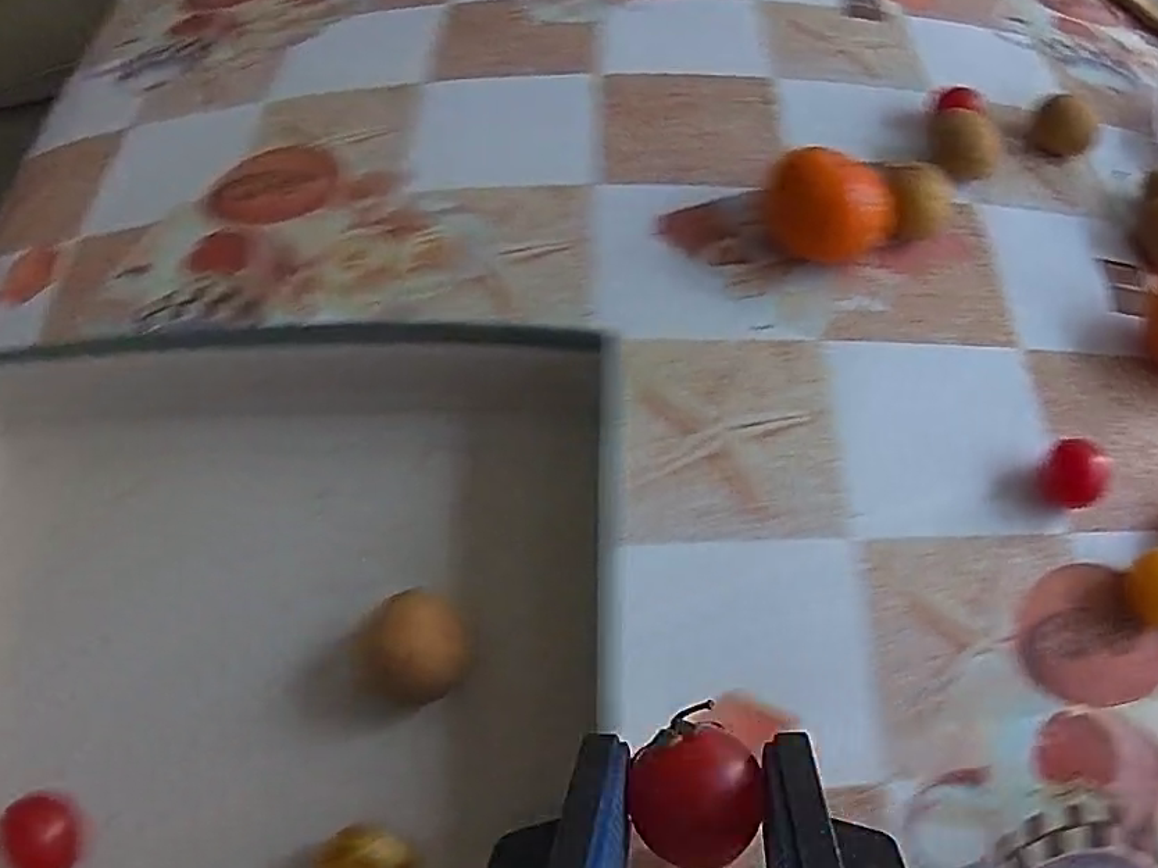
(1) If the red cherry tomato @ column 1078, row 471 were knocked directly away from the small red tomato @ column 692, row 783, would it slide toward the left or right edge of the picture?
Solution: right
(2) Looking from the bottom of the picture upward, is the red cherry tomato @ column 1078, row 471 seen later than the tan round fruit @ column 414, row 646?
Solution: yes
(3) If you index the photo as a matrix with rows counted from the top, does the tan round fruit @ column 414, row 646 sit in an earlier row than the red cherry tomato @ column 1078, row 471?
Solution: no
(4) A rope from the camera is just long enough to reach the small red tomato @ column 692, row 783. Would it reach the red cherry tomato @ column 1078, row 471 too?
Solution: no
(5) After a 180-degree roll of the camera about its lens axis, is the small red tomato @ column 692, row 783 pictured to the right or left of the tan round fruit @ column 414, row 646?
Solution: left
